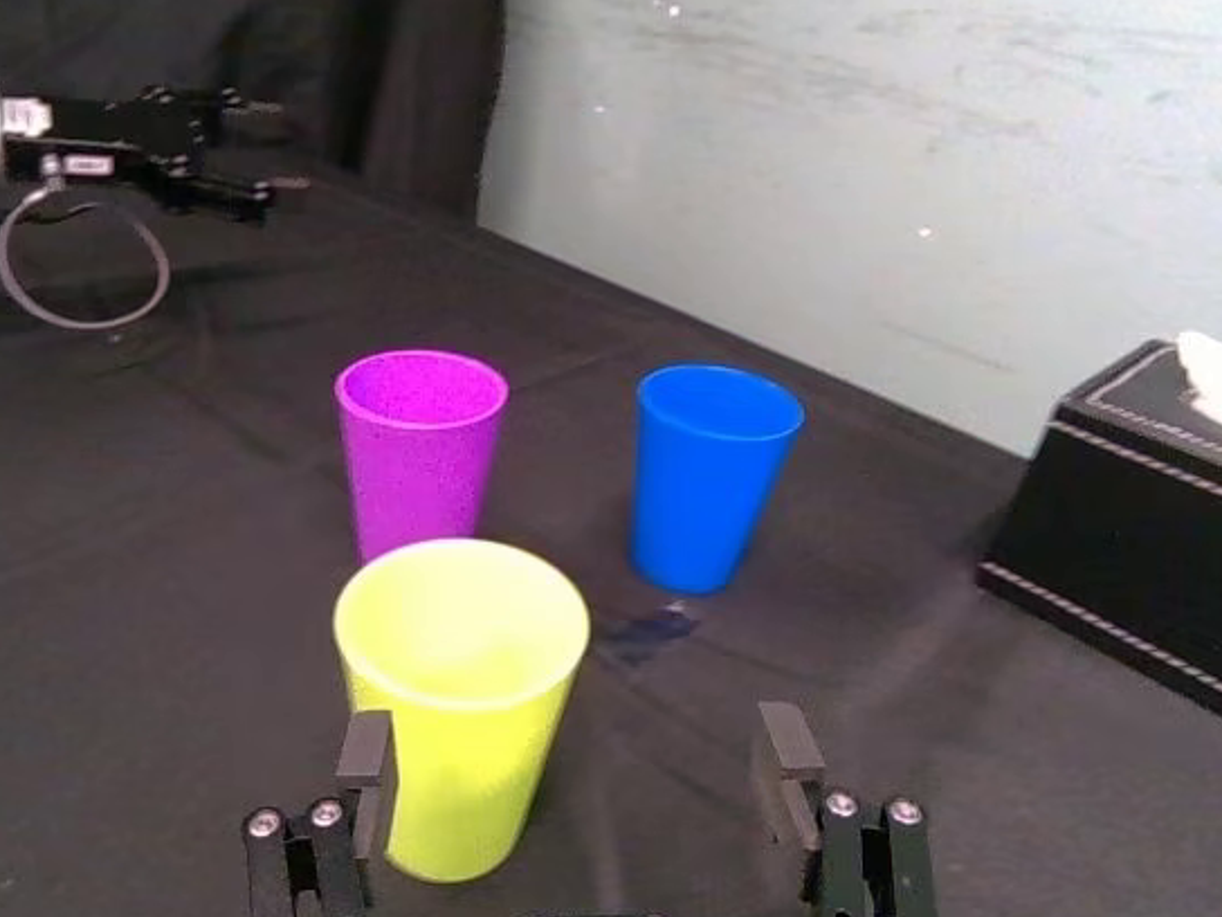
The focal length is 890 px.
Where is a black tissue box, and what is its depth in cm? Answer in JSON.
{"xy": [1140, 554], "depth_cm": 34.5}
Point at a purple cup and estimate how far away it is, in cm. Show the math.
Position in the image: (423, 443)
Endpoints: (346, 461), (498, 439)
Apparent span = sqrt((498 - 346)**2 + (461 - 439)**2) = 154 px
Physical span ~ 5.8 cm
Distance = focal length * physical span / apparent span = 890 * 5.8 / 154 = 33.5 cm
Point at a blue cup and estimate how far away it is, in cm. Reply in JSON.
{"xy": [713, 475], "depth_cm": 33.6}
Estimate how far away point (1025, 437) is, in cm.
74.4
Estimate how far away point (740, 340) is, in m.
0.617
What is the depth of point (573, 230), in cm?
107.0
